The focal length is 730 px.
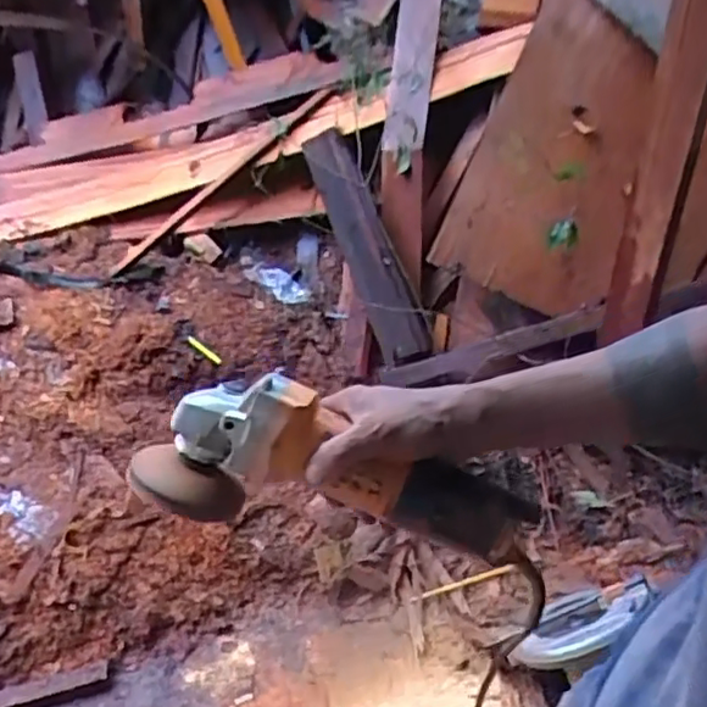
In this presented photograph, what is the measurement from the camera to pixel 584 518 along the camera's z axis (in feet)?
4.83

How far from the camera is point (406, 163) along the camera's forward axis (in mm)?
1650

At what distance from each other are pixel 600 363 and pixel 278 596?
111.4 centimetres

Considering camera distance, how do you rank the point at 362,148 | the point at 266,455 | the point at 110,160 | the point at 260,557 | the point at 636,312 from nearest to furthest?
the point at 266,455 → the point at 636,312 → the point at 260,557 → the point at 362,148 → the point at 110,160

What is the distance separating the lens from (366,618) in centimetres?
143.0

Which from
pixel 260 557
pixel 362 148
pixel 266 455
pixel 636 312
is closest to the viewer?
pixel 266 455

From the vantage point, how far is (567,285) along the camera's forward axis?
1.62 metres

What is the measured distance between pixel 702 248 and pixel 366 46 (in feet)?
3.15

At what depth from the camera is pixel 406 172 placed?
1662 millimetres

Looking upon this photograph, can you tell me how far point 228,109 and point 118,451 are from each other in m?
0.91

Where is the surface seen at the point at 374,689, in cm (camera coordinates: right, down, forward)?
(3.8, 60.4, 131.3)

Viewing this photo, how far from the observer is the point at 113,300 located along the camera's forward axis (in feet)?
5.68

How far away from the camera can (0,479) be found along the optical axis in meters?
1.52

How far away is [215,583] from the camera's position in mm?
1459

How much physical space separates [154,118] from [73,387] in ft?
2.71

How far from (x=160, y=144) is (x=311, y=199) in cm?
48.0

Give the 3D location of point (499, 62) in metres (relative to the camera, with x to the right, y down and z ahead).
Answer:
(0.331, -0.662, 1.662)

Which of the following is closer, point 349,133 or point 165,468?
point 165,468

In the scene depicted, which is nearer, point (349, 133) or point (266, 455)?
point (266, 455)

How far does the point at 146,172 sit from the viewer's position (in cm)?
199.8

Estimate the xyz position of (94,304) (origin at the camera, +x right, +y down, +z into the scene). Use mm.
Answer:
(-617, -118, 1741)

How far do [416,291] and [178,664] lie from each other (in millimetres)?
943
